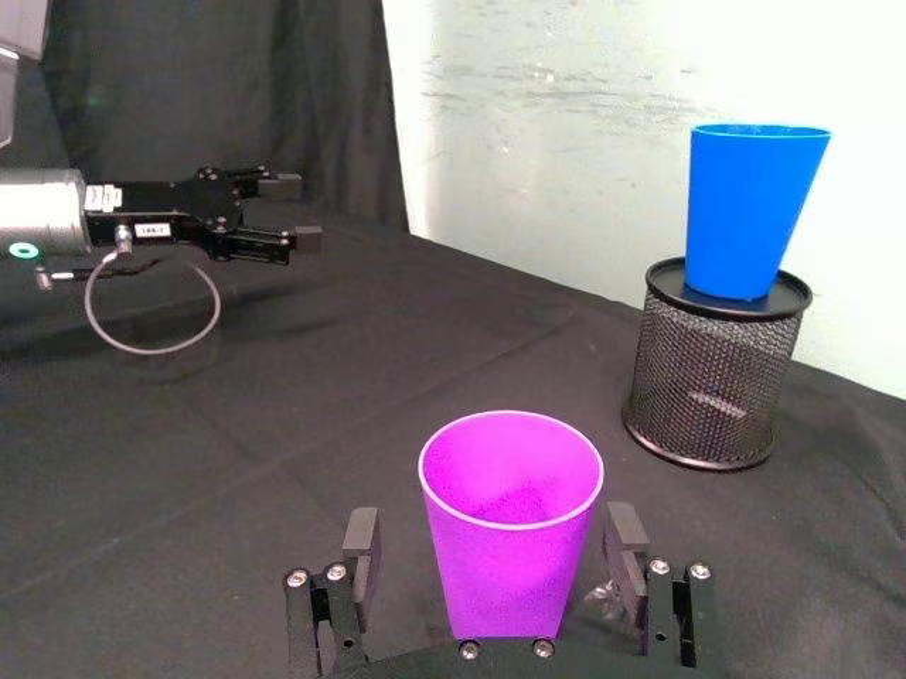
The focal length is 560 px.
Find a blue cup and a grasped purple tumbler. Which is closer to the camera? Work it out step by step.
Blue cup: at (750, 170), depth ≈ 25.4 cm
Grasped purple tumbler: at (511, 477), depth ≈ 22.7 cm
Depths: 22.7 < 25.4
Answer: grasped purple tumbler
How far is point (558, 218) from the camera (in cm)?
91.0
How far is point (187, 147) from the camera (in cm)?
82.8
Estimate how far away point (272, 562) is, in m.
0.257
